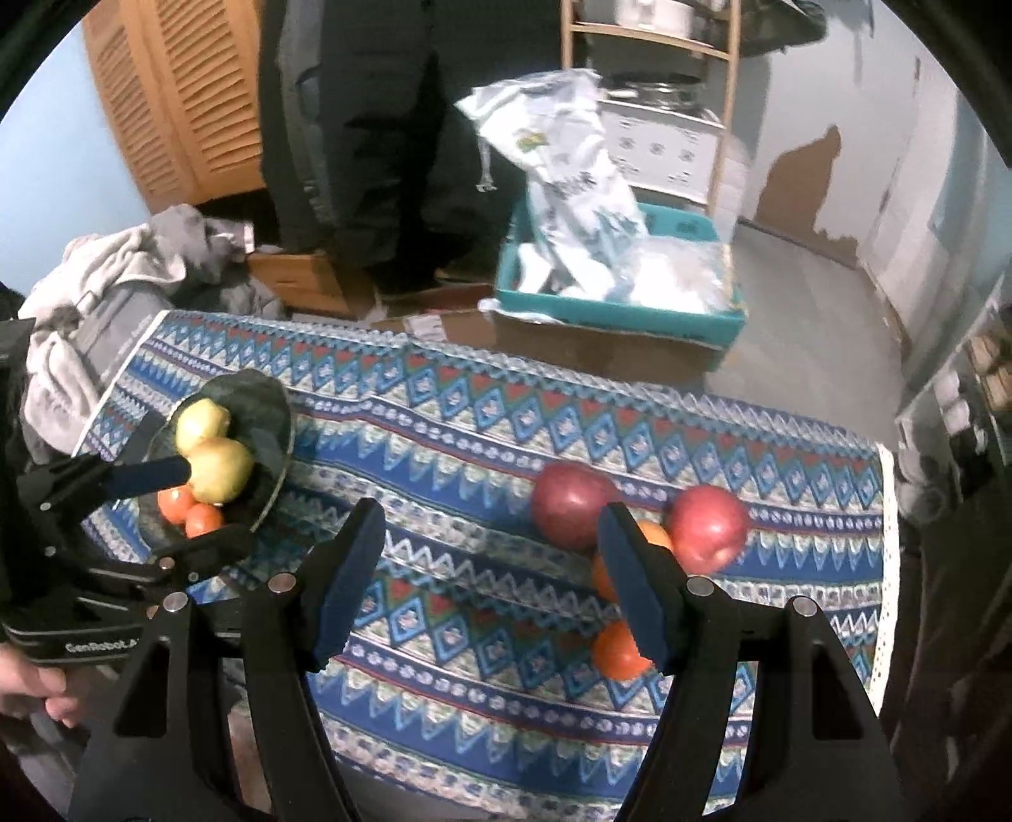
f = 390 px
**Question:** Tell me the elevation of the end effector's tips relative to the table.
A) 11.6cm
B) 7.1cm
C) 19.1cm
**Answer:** C

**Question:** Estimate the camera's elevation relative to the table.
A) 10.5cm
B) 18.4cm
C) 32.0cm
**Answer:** C

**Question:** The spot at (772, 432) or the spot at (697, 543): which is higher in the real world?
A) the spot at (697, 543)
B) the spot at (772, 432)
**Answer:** A

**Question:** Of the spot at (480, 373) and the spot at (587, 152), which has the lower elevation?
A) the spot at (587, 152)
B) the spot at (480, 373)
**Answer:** B

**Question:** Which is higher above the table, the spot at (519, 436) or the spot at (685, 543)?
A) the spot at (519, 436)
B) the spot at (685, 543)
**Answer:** B

